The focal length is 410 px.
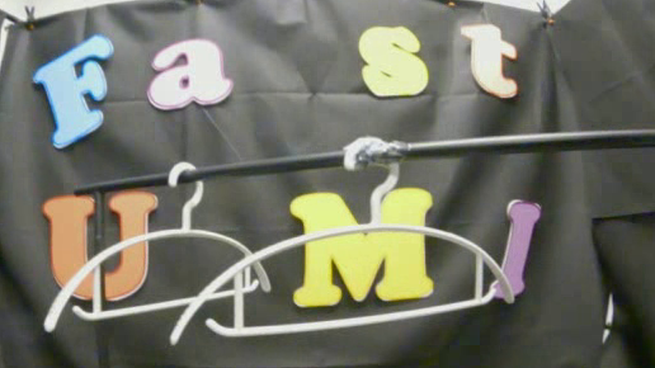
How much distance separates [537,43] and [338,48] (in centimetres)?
56.8

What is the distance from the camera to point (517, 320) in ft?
2.789

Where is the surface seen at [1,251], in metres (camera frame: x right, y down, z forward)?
(-0.809, 0.183, 0.767)

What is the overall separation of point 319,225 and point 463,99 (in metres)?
0.494

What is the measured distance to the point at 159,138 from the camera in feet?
2.944

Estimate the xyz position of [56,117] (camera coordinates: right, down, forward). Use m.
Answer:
(-0.688, -0.219, 0.875)

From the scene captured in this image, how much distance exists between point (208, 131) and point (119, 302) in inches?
19.80

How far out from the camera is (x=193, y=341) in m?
0.768

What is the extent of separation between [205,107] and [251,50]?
0.213m

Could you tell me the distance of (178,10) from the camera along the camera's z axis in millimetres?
992

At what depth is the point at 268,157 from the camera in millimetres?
904

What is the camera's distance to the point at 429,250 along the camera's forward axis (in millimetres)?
868

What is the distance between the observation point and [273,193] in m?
0.876

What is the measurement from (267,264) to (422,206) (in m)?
0.368

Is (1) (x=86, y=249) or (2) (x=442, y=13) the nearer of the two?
(1) (x=86, y=249)

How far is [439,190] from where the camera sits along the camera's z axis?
0.893m

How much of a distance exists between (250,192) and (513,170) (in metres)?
0.627

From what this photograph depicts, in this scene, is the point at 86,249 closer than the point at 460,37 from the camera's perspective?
Yes

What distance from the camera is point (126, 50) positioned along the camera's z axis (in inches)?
37.31

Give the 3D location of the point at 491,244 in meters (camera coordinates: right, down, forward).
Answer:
(0.386, 0.143, 0.876)
